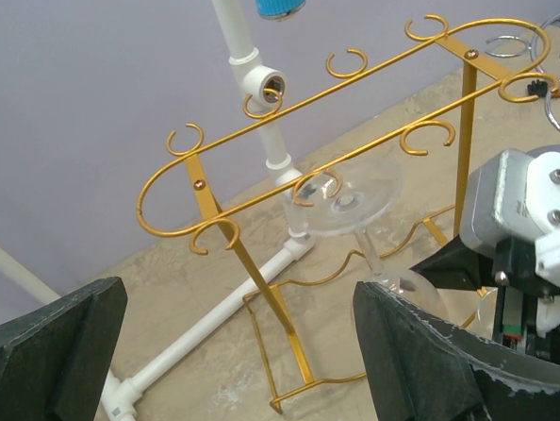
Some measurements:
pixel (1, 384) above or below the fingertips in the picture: below
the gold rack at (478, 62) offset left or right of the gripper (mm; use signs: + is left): -172
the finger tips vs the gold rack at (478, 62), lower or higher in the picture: lower
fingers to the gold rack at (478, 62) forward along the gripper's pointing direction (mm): 206
